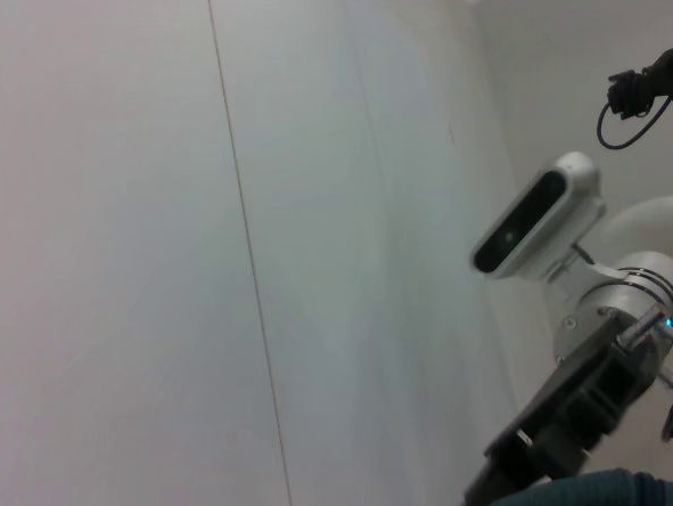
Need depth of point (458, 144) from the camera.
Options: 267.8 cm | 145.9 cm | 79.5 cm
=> 145.9 cm
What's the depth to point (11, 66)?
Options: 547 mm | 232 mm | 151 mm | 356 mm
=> 547 mm
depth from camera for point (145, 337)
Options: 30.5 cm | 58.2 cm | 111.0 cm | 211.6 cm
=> 58.2 cm
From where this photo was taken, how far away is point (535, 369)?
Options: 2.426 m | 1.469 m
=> 1.469 m
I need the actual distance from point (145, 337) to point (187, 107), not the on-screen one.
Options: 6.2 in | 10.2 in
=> 10.2 in
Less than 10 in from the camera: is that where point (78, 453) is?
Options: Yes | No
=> No
